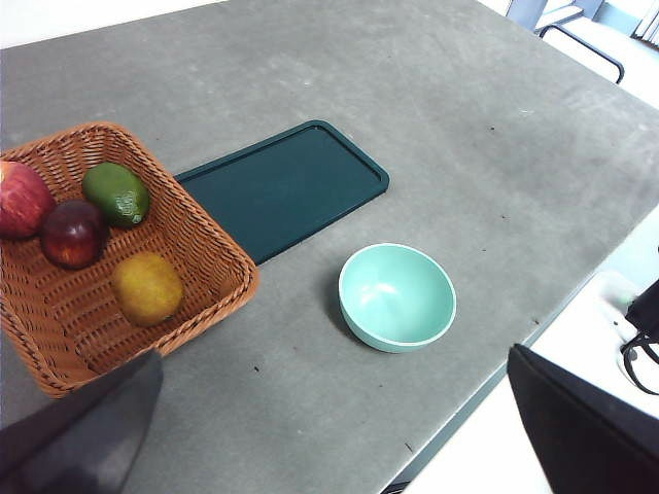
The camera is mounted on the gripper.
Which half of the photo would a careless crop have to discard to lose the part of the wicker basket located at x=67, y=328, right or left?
left
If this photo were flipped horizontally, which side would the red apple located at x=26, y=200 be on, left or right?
right
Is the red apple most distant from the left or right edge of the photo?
right
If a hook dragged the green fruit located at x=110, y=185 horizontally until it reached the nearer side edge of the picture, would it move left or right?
left
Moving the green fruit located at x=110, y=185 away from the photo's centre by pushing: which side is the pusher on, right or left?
right
